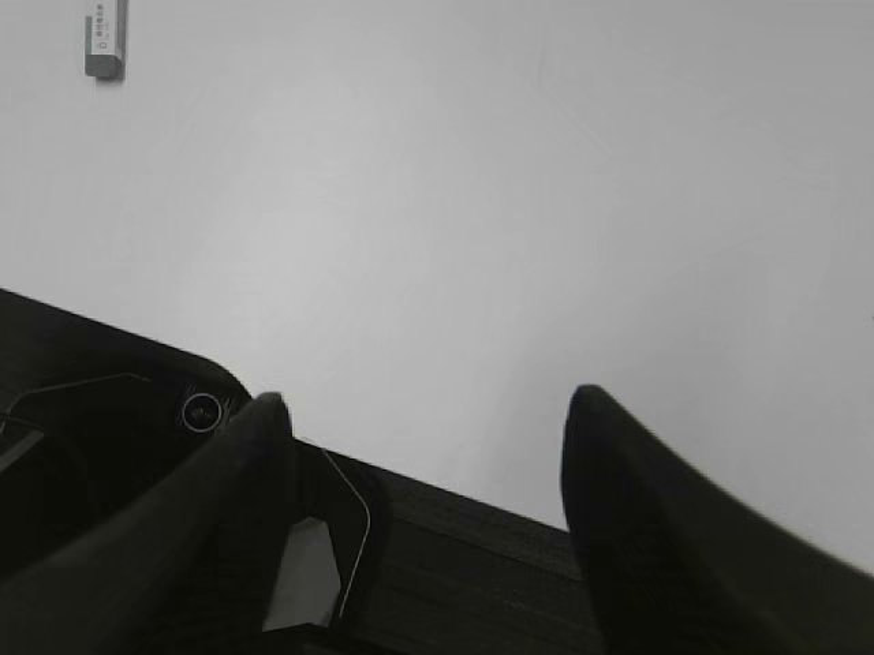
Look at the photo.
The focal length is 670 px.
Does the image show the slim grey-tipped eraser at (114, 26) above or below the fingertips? above
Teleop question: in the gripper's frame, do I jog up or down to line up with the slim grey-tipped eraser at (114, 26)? up
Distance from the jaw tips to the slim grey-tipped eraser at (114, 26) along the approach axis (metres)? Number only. 0.271
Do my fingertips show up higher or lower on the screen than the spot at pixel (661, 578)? higher
